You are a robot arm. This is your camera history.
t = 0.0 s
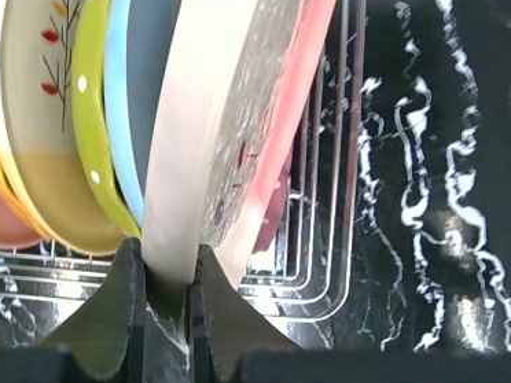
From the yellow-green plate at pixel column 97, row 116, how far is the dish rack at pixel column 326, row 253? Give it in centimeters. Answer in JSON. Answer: {"value_cm": 25.0}
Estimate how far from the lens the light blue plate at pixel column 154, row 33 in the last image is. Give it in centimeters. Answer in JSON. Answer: {"value_cm": 26.2}
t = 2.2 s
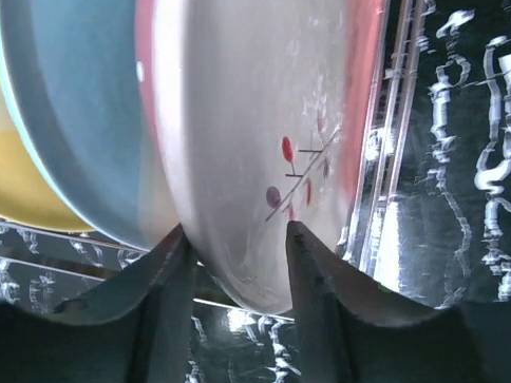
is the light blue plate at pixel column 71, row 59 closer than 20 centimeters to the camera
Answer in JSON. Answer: {"value": true}
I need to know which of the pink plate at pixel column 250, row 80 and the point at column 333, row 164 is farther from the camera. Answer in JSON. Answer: {"value": "point at column 333, row 164"}
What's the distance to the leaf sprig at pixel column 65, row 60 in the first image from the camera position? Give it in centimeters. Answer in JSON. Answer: {"value_cm": 27.9}
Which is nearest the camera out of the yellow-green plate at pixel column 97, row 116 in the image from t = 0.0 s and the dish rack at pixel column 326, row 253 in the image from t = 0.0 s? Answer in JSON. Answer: {"value": "yellow-green plate"}
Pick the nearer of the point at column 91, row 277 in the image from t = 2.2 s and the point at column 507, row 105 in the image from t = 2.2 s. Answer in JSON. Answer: {"value": "point at column 507, row 105 in the image from t = 2.2 s"}
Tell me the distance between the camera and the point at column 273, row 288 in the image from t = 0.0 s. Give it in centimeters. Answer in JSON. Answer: {"value_cm": 43.7}
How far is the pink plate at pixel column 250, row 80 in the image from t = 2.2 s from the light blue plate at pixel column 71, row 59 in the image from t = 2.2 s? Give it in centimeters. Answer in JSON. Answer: {"value_cm": 6.6}
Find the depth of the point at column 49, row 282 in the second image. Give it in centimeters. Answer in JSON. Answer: {"value_cm": 38.2}
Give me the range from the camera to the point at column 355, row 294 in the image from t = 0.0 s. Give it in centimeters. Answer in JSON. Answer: {"value_cm": 44.3}
